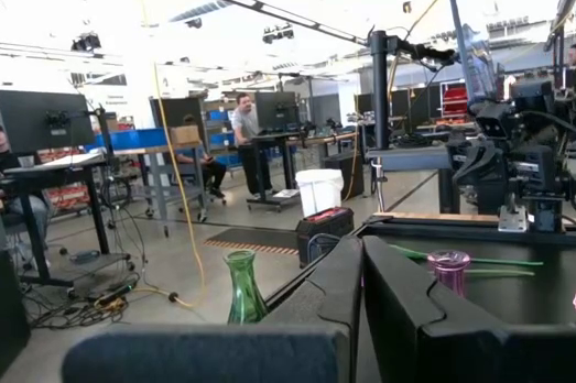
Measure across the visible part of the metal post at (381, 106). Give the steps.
Physical size ≈ 38.9 cm
Opposite edges: (377, 31), (384, 148)
Apparent size = √((384 − 377)² + (148 − 31)²) = 117 px
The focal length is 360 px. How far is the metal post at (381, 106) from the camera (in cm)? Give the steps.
Distance from the camera = focal length × physical size / apparent size = 360 × 38.9 / 117 = 119.7 cm
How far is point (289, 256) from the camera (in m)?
2.86
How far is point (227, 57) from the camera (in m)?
5.50
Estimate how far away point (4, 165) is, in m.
2.46
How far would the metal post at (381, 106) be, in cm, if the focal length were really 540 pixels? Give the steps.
Distance from the camera = focal length × physical size / apparent size = 540 × 38.9 / 117 = 179.5 cm
